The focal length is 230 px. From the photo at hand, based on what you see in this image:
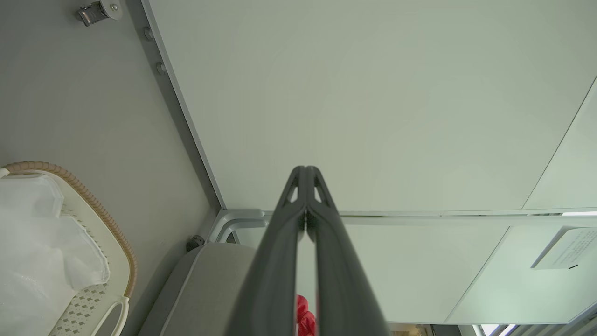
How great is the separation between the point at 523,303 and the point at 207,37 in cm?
190.4

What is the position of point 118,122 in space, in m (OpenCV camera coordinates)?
(-0.444, -0.092, 0.543)

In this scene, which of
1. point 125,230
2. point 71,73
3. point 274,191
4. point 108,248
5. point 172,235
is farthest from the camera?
point 274,191

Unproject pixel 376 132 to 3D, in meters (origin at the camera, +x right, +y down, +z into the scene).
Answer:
(0.233, -0.083, 0.686)

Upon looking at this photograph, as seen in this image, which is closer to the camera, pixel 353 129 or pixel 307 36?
pixel 307 36

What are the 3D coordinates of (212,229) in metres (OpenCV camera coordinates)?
(-0.337, 0.269, 0.875)

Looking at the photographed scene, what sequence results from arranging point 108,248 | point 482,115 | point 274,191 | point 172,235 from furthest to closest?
point 274,191, point 172,235, point 482,115, point 108,248

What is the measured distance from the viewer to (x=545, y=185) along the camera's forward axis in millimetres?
722

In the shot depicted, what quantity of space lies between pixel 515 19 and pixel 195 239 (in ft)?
3.580

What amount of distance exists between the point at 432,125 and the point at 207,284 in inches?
30.34

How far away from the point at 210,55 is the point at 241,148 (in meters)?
0.292

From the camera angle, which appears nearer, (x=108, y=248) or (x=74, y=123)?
(x=108, y=248)

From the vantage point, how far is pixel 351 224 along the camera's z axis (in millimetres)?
917

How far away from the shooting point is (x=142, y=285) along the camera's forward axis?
0.601 meters

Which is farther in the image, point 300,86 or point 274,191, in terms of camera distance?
point 274,191

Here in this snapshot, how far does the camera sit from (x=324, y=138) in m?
0.715

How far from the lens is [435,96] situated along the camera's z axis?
602mm

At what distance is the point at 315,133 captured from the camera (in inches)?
27.87

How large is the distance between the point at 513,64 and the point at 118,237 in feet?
3.043

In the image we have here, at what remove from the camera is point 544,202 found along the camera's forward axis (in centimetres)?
76.1

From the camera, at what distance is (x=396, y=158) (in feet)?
2.399

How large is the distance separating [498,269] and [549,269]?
231 mm

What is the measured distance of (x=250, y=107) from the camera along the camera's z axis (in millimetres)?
672
